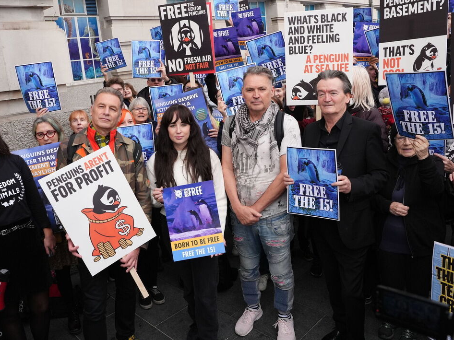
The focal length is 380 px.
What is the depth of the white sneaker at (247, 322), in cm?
270.4
